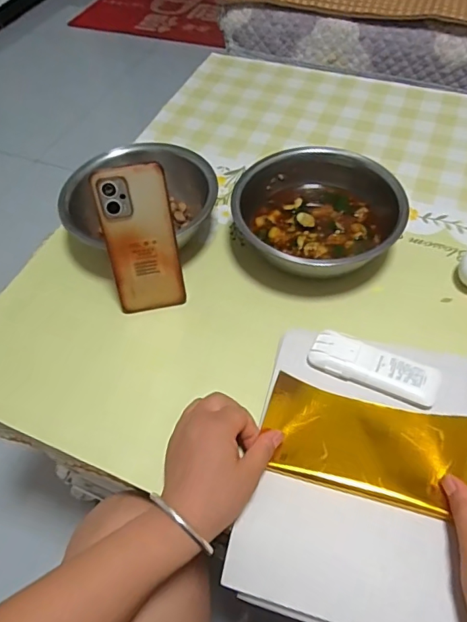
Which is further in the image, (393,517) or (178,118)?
(178,118)

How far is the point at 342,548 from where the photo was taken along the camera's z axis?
0.38 meters

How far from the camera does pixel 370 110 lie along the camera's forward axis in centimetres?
76.7

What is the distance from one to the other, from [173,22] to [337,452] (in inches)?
95.47

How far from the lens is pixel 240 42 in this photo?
50.94 inches

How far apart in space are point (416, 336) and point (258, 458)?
0.788 ft

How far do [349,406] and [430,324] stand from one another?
0.502 feet

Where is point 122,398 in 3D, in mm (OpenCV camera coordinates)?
(-124, 98, 519)

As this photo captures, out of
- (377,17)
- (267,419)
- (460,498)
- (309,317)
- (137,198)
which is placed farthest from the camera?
(377,17)

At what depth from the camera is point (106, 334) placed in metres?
0.54

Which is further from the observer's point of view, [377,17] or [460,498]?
[377,17]

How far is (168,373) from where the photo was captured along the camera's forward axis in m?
0.53

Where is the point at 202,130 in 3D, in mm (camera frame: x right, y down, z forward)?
(-51, -296, 761)

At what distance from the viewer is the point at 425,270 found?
567mm

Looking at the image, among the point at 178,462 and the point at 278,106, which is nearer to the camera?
the point at 178,462

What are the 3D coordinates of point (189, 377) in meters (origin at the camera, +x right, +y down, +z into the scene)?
(-0.051, 0.075, 0.527)

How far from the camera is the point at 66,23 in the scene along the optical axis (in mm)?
2338

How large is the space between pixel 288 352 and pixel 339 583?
212 mm

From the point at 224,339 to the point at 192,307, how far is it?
0.06m

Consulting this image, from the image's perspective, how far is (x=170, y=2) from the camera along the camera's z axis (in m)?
2.40

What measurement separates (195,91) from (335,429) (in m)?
0.67

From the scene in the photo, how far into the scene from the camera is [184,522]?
0.36m

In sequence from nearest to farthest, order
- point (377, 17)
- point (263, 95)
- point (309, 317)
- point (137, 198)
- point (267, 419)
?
point (267, 419) → point (137, 198) → point (309, 317) → point (263, 95) → point (377, 17)
